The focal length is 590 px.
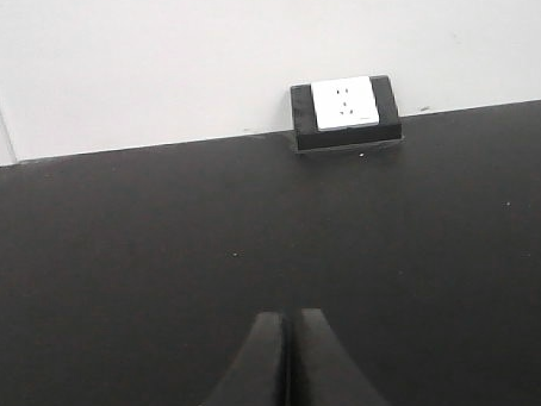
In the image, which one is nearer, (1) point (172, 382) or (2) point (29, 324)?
(1) point (172, 382)

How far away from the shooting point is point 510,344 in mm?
431

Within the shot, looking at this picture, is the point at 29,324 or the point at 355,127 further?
the point at 355,127

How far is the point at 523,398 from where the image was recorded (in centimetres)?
38.6

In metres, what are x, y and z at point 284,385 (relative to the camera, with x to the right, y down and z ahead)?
(0.002, 0.029, 0.094)

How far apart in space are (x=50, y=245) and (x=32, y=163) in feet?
0.905

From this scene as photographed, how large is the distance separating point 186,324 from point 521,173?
426 mm

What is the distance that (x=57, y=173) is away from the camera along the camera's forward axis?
83.5 cm

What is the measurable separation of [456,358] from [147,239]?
352 mm

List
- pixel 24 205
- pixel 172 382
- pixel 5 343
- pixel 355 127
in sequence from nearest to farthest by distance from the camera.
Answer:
1. pixel 172 382
2. pixel 5 343
3. pixel 24 205
4. pixel 355 127

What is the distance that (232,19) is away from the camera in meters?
0.821

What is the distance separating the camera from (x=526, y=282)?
494 mm

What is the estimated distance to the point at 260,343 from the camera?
10.1 cm

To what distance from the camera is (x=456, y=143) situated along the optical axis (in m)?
0.776

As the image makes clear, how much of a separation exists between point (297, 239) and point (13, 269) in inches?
11.50

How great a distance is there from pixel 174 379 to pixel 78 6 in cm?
57.1

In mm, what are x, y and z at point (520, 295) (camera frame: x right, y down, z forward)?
(206, 77, 481)

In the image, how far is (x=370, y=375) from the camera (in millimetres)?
420

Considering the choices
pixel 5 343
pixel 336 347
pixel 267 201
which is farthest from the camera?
pixel 267 201

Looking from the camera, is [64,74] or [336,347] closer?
[336,347]

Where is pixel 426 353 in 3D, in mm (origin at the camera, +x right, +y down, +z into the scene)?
(116, 112, 435)

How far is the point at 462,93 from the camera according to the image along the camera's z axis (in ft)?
2.892

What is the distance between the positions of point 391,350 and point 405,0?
0.553 m
